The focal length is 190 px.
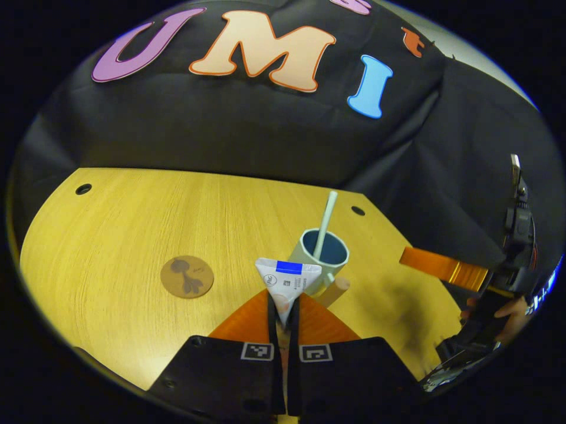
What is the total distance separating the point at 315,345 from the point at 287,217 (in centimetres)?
39.3

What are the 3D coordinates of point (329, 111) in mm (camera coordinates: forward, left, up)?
(482, -137, 345)

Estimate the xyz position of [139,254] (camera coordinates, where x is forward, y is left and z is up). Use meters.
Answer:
(0.243, 0.243, -0.079)

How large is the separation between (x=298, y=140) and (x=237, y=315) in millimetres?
545

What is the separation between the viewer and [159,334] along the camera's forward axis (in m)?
0.150

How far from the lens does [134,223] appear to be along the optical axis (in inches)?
11.40

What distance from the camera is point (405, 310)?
0.276 metres

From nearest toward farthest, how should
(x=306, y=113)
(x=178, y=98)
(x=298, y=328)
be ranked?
1. (x=298, y=328)
2. (x=178, y=98)
3. (x=306, y=113)

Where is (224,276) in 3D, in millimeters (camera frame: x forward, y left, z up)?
(271, 93, -115)

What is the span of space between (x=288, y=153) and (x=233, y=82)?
299mm

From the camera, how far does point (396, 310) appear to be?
0.900 ft

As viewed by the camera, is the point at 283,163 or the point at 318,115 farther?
the point at 283,163

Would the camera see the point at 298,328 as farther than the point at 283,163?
No

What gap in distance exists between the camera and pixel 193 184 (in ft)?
1.526

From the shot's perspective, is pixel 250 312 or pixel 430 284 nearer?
pixel 250 312

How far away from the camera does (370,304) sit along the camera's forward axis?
281 mm

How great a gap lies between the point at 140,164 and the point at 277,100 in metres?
0.440

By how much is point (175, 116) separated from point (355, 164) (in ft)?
2.109

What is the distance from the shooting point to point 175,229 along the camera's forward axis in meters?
0.321

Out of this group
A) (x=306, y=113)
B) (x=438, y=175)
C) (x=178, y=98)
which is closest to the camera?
(x=178, y=98)

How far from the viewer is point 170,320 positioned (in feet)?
0.581

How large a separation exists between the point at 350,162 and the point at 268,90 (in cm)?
42.5

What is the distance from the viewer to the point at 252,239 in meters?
0.359
